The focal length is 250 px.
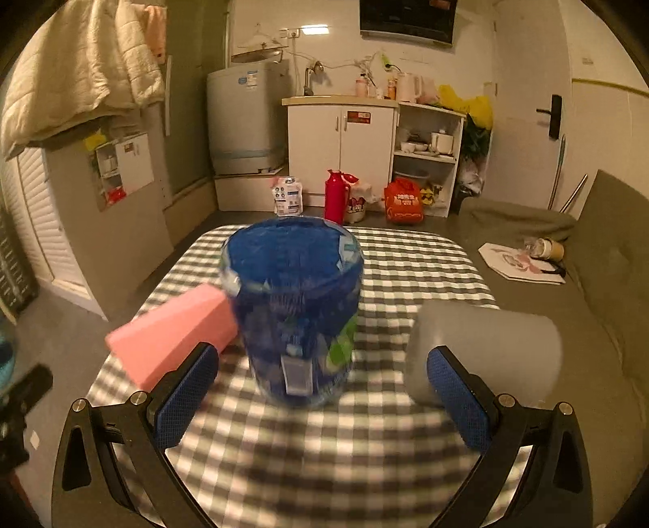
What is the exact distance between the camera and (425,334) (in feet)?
0.44

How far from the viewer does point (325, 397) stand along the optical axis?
0.484 feet

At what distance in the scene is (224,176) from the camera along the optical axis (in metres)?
1.63

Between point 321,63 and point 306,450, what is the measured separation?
7.228 ft

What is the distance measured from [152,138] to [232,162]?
2.170 feet

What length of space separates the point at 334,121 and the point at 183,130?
0.99m

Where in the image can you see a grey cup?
(487, 345)

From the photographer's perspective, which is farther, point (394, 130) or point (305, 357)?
point (394, 130)

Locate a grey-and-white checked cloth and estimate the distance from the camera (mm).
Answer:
(406, 260), 300 mm

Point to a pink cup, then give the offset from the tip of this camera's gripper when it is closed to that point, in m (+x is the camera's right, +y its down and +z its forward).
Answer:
(175, 337), offset (-0.097, 0.005, 0.007)

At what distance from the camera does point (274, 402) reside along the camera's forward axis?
0.15 meters

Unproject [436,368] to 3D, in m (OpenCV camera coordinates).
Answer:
(0.050, 0.043, 0.098)

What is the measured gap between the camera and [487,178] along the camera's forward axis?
1.57m

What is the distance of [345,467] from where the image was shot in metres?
0.12

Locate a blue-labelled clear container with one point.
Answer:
[296, 321]

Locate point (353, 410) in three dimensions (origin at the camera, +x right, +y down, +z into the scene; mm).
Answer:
(20, 95, 152)

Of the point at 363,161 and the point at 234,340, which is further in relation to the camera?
the point at 363,161

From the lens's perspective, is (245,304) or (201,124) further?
(201,124)

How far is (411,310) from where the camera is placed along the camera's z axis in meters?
0.23

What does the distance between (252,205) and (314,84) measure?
110.4 cm

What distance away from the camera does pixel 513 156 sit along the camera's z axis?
1.17 meters
